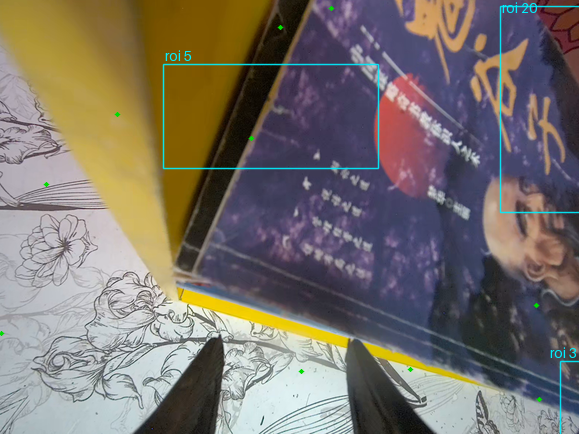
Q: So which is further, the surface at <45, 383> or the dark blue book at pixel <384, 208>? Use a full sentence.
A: Measured from the camera, the farther of the surface at <45, 383> and the dark blue book at pixel <384, 208> is the surface at <45, 383>.
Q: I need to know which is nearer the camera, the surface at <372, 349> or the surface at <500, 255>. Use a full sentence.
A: Of the surface at <372, 349> and the surface at <500, 255>, the shallower in depth is the surface at <500, 255>.
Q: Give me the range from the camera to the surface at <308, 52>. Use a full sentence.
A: From the lens, the surface at <308, 52> is about 69 millimeters away.
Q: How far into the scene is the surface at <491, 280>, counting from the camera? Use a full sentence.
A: The estimated depth of the surface at <491, 280> from the camera is 95 millimeters.
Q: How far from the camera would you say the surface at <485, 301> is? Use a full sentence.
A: From the lens, the surface at <485, 301> is about 93 millimeters away.
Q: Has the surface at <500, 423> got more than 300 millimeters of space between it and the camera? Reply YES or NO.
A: YES
